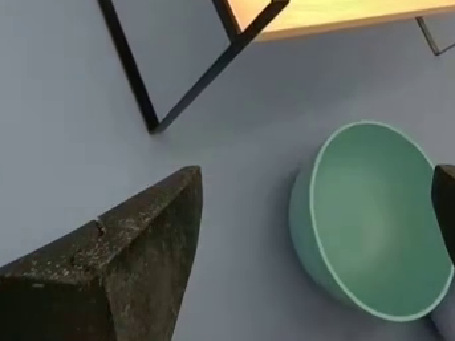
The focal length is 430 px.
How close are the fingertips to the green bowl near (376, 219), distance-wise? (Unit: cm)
Estimated at 30.6 cm.
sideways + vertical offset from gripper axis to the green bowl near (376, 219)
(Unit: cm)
Move 7.7 cm to the right and 17.3 cm down.
